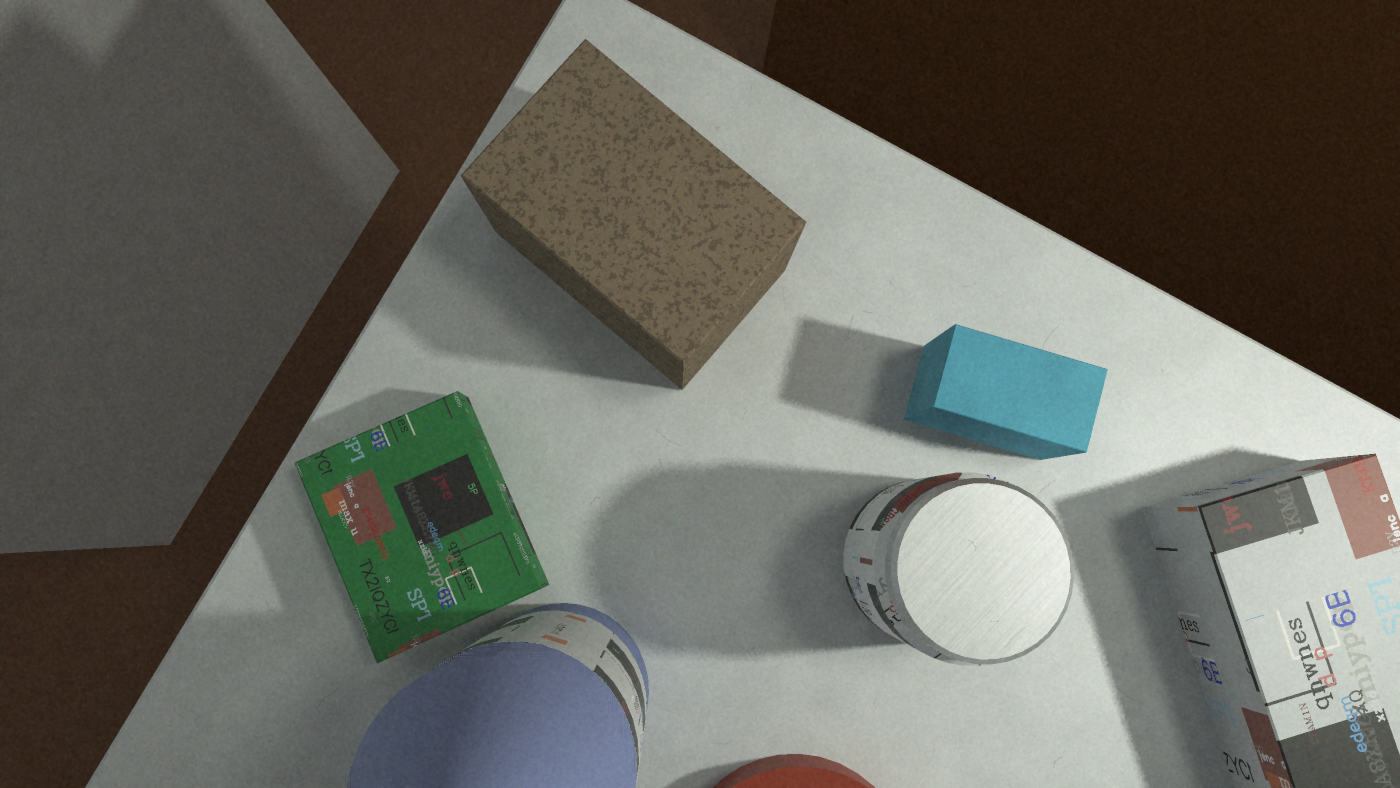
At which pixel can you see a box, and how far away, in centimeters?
[421, 525], 45.1 centimeters

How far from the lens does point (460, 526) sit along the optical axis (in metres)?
0.452

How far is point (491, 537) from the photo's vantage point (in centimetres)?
45.1

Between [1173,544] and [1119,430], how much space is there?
0.184ft

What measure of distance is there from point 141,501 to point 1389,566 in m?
1.155

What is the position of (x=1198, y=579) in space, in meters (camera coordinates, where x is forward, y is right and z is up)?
(0.451, 0.209, -0.078)

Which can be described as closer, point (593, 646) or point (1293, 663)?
point (593, 646)

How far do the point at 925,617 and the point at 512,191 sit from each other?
0.219 metres

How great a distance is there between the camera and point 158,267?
0.971 metres

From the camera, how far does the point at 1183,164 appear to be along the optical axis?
104.2 cm

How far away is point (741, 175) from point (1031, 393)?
146 mm

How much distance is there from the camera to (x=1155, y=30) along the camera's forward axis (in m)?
0.879

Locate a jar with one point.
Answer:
(960,567)

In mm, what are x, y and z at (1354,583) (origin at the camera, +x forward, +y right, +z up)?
(431, 262, -76)

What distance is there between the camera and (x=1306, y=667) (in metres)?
0.426

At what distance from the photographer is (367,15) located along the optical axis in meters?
1.381

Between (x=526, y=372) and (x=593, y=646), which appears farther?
(x=526, y=372)

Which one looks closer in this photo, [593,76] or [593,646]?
[593,646]

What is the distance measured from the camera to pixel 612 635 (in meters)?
0.426
